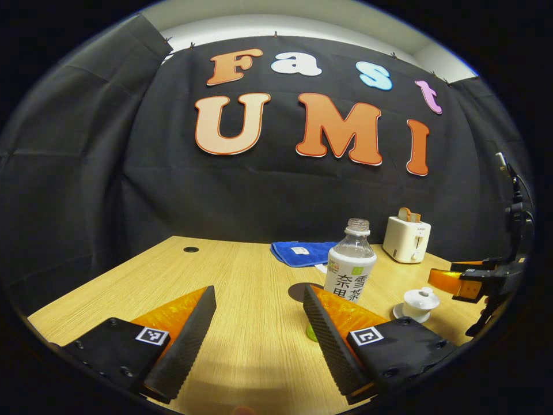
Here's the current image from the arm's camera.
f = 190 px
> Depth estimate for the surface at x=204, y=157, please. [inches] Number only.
26.2
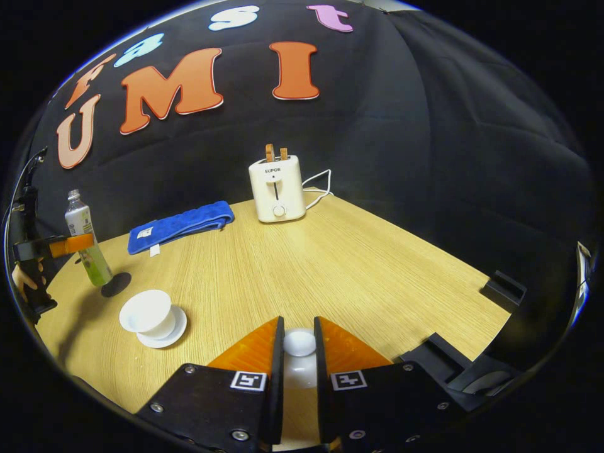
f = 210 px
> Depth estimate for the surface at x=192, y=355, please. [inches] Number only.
6.3
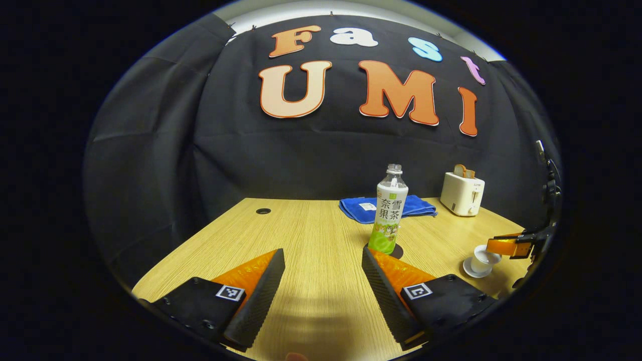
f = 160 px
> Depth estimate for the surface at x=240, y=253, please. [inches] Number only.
11.7
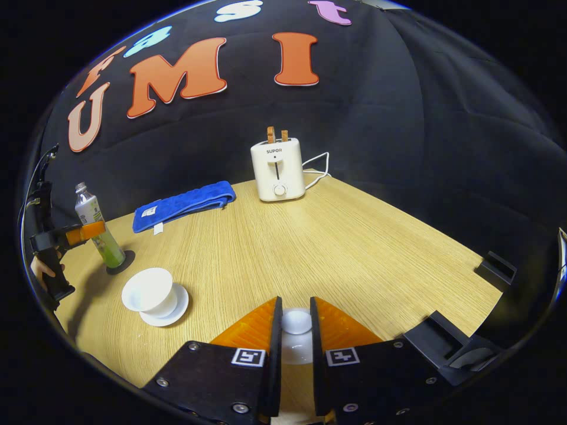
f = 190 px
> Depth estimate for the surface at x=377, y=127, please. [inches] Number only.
26.4
